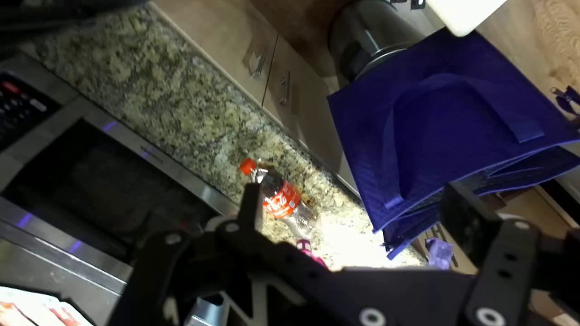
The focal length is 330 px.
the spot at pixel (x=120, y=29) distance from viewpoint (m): 0.536
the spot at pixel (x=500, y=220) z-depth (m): 0.125
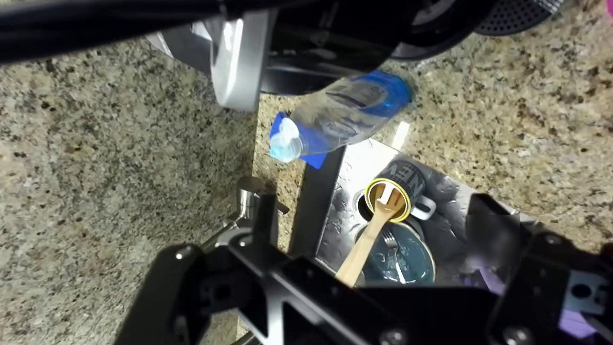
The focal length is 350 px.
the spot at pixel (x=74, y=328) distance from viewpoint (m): 0.555
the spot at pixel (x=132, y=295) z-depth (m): 0.637
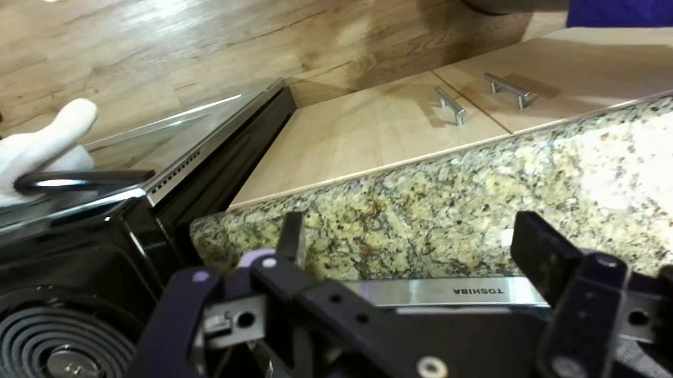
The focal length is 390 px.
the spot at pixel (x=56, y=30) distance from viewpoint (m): 1.165
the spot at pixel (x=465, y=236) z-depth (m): 0.431
